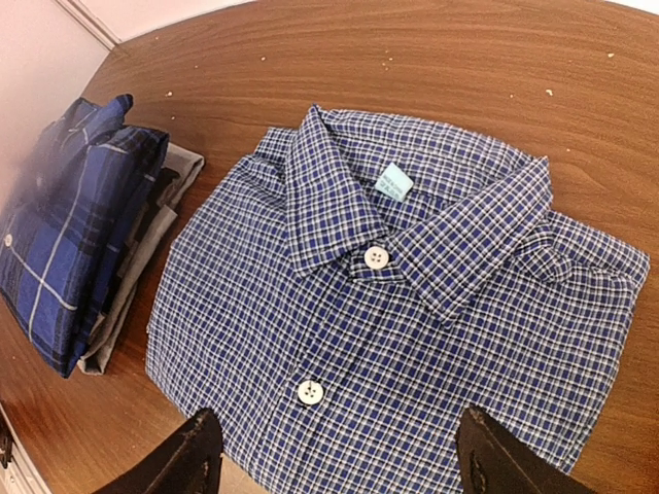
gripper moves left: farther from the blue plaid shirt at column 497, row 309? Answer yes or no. Yes.
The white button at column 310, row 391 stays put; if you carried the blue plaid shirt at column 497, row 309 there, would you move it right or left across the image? Left.
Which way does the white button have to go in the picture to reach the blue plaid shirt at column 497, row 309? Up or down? Up.
